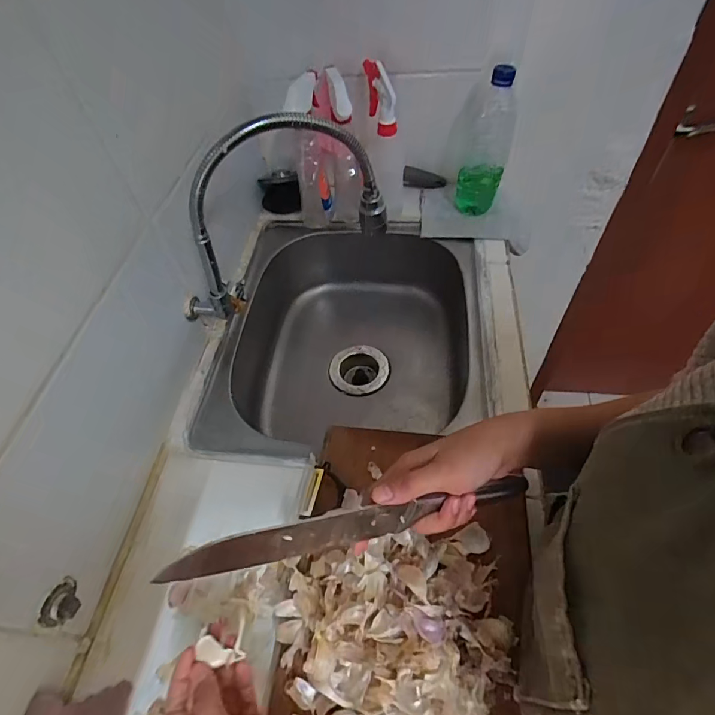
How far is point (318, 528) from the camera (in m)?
0.31
